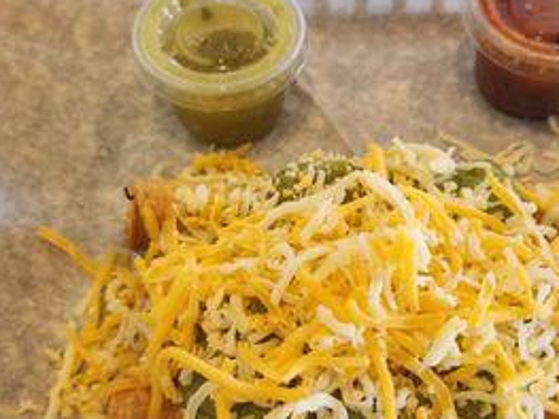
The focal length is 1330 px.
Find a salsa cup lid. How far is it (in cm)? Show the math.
Pixel: (219, 79)
Opposite edges: (134, 47), (305, 32)
Size in pixels = sqrt((305 - 134)^2 + (47 - 32)^2) = 172 px
Actual size: about 5.7 cm
Depth = focal length * actual size / size in pixels = 1330 * 5.7 / 172 = 44.1 cm
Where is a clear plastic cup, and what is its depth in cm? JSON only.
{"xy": [545, 30], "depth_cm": 44.2}
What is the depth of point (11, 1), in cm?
45.1
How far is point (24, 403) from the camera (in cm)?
37.7
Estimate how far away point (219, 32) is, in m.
0.448
